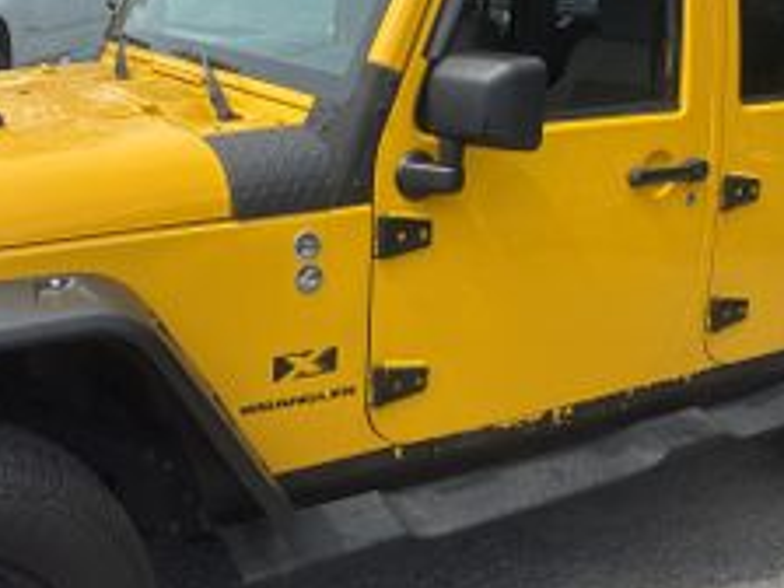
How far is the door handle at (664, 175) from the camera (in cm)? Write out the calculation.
Endpoints: (628, 177), (709, 170)
Physical size: about 19.5 cm
Apparent size = sqrt((709 - 628)^2 + (177 - 170)^2) = 81 px
Focal length: about 1050 px
Depth = focal length * physical size / apparent size = 1050 * 19.5 / 81 = 252.8 cm
